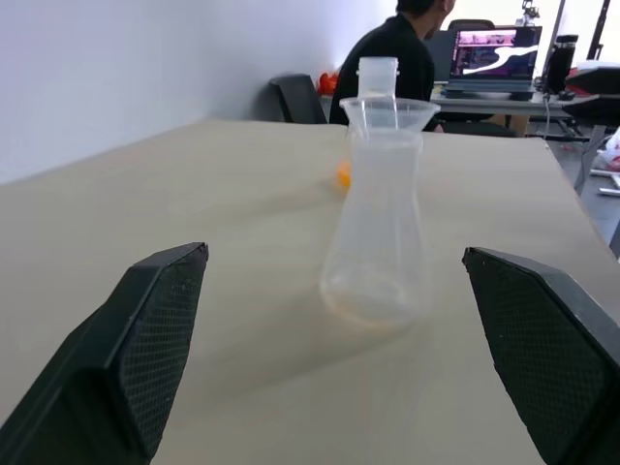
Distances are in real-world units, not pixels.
From the spot at column 313, row 350 to the spot at column 580, row 361 it is 0.20 metres.
Of the spot at column 155, row 353 and the spot at column 313, row 350, the camera is farther from the spot at column 313, row 350.
In camera coordinates, the spot at column 506, row 43 has a depth of 1.28 metres.
The spot at column 580, row 361 lies at roughly 0.06 metres from the camera.
The spot at column 585, row 340 lies at a distance from the spot at column 158, row 324 of about 0.07 metres.
Looking through the camera, the spot at column 158, row 324 is about 0.07 metres away.
The distance from the camera to the spot at column 585, row 340 is 0.06 metres.
